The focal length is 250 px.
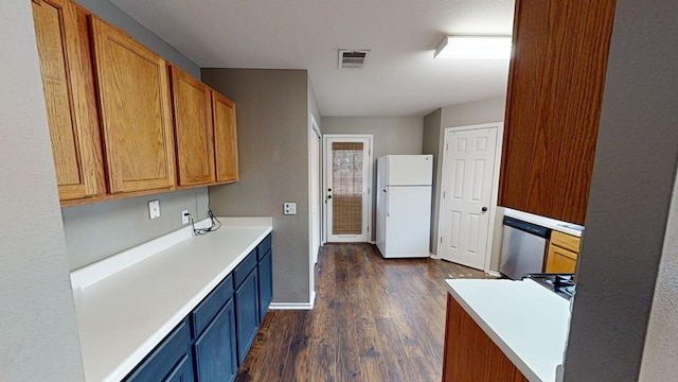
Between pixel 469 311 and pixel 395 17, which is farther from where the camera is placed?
pixel 395 17

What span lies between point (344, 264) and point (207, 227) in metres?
2.02

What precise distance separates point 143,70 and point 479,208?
12.0 feet

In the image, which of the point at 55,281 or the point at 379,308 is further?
the point at 379,308

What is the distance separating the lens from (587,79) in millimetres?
540

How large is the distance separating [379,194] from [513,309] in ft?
10.5

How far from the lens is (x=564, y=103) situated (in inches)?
23.4

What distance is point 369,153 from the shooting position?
4.40 meters

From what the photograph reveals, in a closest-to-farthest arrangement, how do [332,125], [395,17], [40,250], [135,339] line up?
1. [40,250]
2. [135,339]
3. [395,17]
4. [332,125]

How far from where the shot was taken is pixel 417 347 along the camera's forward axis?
203cm

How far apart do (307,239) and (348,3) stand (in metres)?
1.87

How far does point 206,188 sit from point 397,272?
2.58 metres

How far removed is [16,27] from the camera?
400 mm

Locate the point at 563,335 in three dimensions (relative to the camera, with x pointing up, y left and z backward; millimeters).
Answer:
(-497, -771, -862)

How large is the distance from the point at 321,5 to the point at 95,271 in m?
1.84

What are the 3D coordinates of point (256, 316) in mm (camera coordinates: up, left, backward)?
(-997, 652, -1989)

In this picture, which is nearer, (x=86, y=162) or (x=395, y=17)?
(x=86, y=162)

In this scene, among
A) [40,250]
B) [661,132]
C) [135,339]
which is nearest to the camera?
[661,132]

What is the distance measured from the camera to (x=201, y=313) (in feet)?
3.86

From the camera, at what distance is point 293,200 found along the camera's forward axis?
2414mm

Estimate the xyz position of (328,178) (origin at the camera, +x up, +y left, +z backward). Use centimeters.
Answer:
(21, 18, -441)

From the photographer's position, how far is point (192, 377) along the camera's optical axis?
1.10 metres

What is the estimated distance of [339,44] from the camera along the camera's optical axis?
1.84 metres
